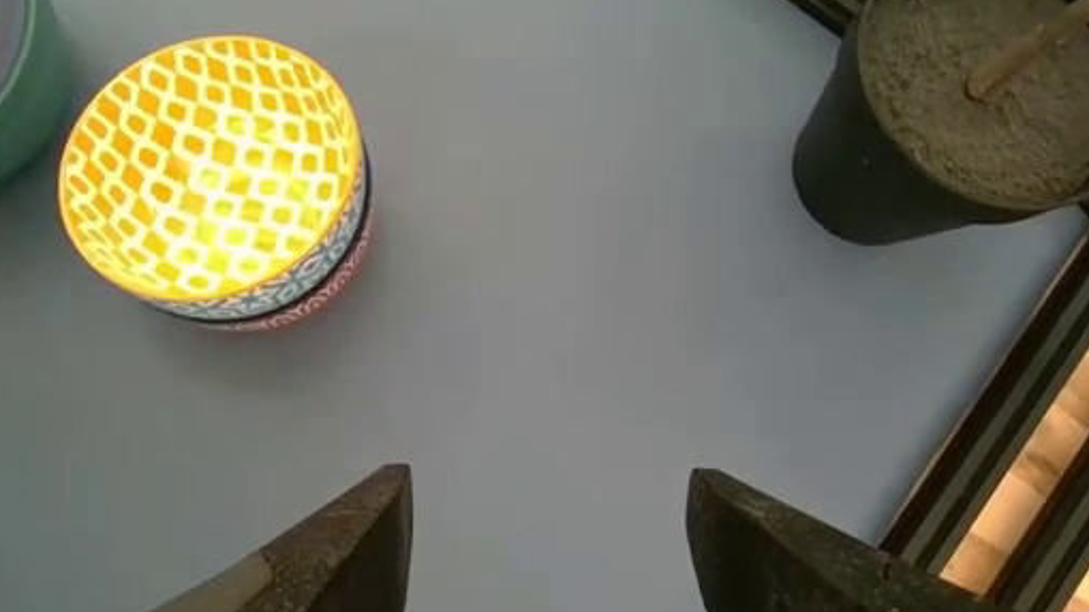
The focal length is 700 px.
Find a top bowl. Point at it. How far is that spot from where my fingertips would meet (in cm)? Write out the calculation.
Where the fingertips would meet: at (557, 497), depth ≈ 10.9 cm
Top bowl: at (212, 157), depth ≈ 31.3 cm
Ahead = object depth - fingertip depth = 31.3 - 10.9 = 20.4 cm
Right of the fingertips ≈ -13.6 cm
Down from the fingertips ≈ -11.8 cm
Straight-line distance = √(ahead² + right² + down²) = √(20.4² + (-13.6)² + (-11.8)²) = 27.2 cm
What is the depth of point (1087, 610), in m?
0.337
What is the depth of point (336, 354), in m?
0.335
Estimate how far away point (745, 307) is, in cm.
34.8
